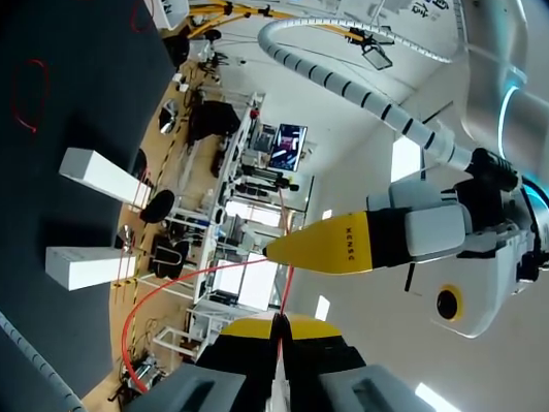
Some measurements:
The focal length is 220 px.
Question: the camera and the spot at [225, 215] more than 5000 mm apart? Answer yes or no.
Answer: no

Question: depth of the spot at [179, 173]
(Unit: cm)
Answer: ~261.0 cm

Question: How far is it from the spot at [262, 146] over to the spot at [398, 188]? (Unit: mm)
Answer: ~2659 mm

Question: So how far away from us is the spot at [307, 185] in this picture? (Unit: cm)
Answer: ~633.4 cm

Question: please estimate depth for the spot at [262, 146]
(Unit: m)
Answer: ~2.647 m

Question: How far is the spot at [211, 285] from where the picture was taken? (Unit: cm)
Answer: ~236.3 cm

